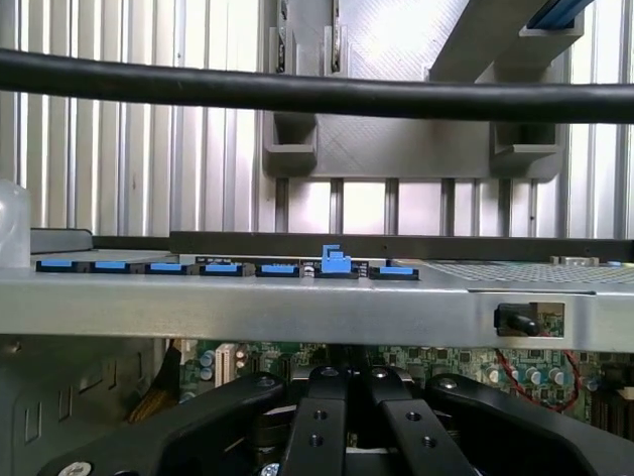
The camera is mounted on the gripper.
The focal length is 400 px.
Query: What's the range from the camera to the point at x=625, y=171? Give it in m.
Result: Estimated at 0.278 metres.
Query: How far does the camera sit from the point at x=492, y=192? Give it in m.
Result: 0.282 metres.
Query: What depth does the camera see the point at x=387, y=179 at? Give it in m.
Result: I'd estimate 0.284 metres.
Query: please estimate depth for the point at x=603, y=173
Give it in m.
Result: The point at x=603, y=173 sits about 0.278 metres away.
